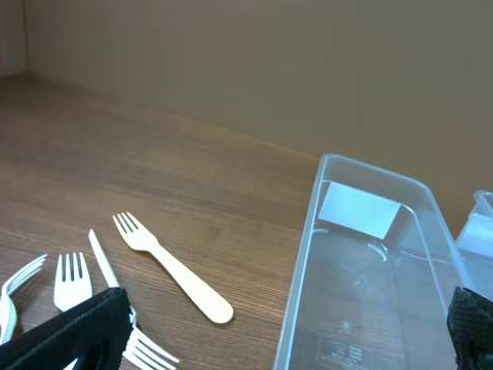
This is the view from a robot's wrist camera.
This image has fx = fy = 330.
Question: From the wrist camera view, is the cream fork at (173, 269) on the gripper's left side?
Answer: Yes

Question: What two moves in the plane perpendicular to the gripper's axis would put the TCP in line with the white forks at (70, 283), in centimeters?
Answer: Left 18.1 cm, then down 11.9 cm

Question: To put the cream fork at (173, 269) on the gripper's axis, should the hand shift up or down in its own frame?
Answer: Down

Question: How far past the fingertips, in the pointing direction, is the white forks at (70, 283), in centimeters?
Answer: 13.7 cm

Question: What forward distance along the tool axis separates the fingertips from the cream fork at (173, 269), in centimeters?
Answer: 17.2 cm

